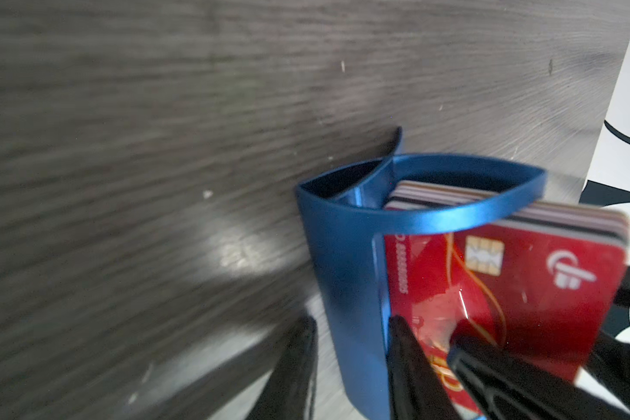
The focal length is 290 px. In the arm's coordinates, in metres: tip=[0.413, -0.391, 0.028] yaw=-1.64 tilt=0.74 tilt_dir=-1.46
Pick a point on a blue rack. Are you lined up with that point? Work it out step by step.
Blue rack: pixel (342, 271)
Going straight down, the gripper lands at: (342, 339)
Gap right in the image: about -0.003 m
Gap up in the image: about 0.029 m
Image right, in the arm's axes = (cos(yaw), sin(yaw)) = (cos(-1.64), sin(-1.64)) = (-0.069, -0.998)
Image up, in the arm's axes = (-sin(yaw), cos(yaw)) = (0.998, -0.069)
Move = gap right * image right + gap up * image up = -0.003 * (-0.069, -0.998) + 0.029 * (0.998, -0.069) = (0.029, 0.001) m
Goal = tip + move = (0.413, -0.391) + (0.029, 0.001) = (0.442, -0.390) m
Length of the move = sqrt(0.029^2 + 0.001^2) = 0.029 m
Lined up (within 0.02 m)? 0.029 >= 0.02, so no
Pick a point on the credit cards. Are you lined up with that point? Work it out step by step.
Credit cards: pixel (521, 281)
Going straight down, the gripper lands at: (342, 339)
Gap right in the image: about 0.026 m
Gap up in the image: about 0.031 m
Image right, in the arm's axes = (cos(yaw), sin(yaw)) = (cos(-1.64), sin(-1.64)) = (-0.069, -0.998)
Image up, in the arm's axes = (-sin(yaw), cos(yaw)) = (0.998, -0.069)
Move = gap right * image right + gap up * image up = 0.026 * (-0.069, -0.998) + 0.031 * (0.998, -0.069) = (0.029, -0.028) m
Goal = tip + move = (0.413, -0.391) + (0.029, -0.028) = (0.442, -0.419) m
Length of the move = sqrt(0.029^2 + (-0.028)^2) = 0.040 m
Lined up (within 0.02 m)? 0.040 >= 0.02, so no
